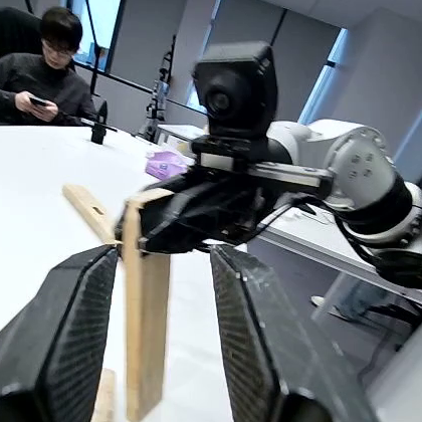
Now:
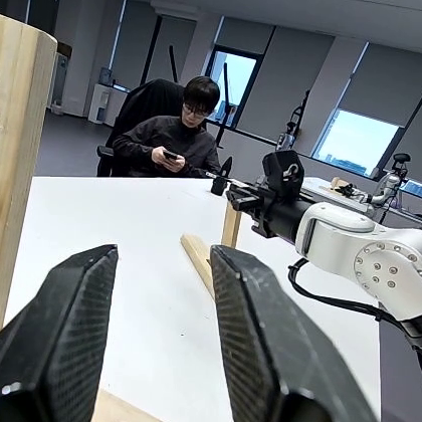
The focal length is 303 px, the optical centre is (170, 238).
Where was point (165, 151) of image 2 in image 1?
[31, 96]
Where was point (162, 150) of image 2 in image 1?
[27, 95]
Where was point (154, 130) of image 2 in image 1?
[12, 70]
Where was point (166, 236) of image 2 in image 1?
[46, 188]
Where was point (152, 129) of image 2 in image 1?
[9, 69]
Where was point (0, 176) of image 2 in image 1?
out of view
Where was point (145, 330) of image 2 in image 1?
[37, 282]
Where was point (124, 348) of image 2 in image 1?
[15, 303]
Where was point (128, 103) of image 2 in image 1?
out of view
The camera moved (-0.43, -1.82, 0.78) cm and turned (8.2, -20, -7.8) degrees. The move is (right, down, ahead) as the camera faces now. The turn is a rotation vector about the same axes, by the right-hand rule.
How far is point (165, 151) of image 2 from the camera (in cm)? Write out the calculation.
Match in image 1: (31, 96)
Lens distortion: small
With the camera's turn undone = (31, 96) rotated by (-8.2, 20, 7.8) degrees = (164, 146)
Disparity in y = 146 - 151 = -5 px, too small to triangulate
Depth ~ 147.8 cm
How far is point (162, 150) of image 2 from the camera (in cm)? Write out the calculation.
Match in image 1: (27, 95)
Lens distortion: small
With the camera's turn undone = (27, 95) rotated by (-8.2, 20, 7.8) degrees = (161, 145)
Disparity in y = 145 - 150 = -5 px, too small to triangulate
Depth ~ 151.2 cm
